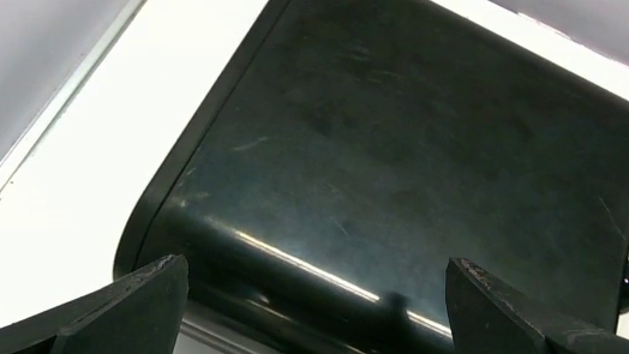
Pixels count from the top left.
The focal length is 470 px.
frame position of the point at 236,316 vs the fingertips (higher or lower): lower
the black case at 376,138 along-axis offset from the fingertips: 7 cm
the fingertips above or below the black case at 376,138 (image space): below
